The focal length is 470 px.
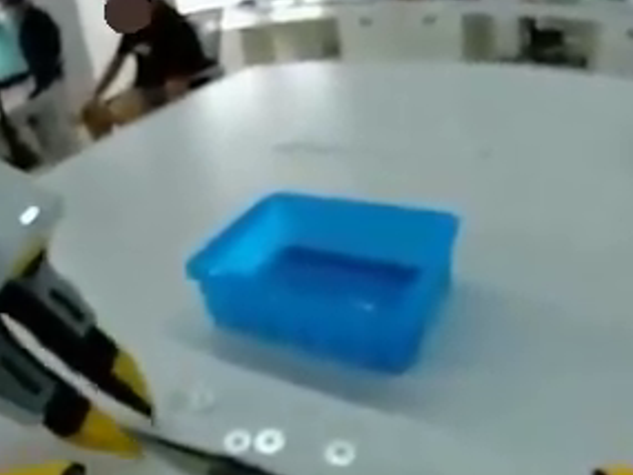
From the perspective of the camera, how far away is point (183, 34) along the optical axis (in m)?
1.837

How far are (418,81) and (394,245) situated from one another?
2.130 ft

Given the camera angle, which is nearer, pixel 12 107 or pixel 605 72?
pixel 12 107

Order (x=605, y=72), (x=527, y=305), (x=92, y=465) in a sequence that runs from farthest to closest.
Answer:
(x=605, y=72) → (x=527, y=305) → (x=92, y=465)

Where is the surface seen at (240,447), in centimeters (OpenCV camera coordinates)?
(-4.5, 12.3, 25.6)

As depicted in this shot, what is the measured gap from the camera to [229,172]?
2.051 feet

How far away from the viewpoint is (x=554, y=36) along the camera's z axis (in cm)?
370.3

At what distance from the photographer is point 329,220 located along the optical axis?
396mm

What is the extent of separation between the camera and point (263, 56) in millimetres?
3289

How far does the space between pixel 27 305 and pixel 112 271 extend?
9.50 inches

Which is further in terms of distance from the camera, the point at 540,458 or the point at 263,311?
the point at 263,311

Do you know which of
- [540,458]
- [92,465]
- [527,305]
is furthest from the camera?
[527,305]

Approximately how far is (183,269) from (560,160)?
1.481ft

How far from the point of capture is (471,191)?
1.586 ft

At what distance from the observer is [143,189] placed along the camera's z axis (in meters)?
0.624

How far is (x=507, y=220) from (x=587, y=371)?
196 millimetres

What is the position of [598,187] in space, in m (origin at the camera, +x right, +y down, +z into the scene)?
(0.313, -0.056, 0.456)

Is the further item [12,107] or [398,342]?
[12,107]

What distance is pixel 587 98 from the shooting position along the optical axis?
28.35 inches

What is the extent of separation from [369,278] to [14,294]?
0.261 meters

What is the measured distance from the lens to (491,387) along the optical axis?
0.266m

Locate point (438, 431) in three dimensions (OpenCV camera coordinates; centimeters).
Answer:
(6.9, 11.1, 24.6)

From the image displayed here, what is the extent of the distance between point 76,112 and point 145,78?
0.742m
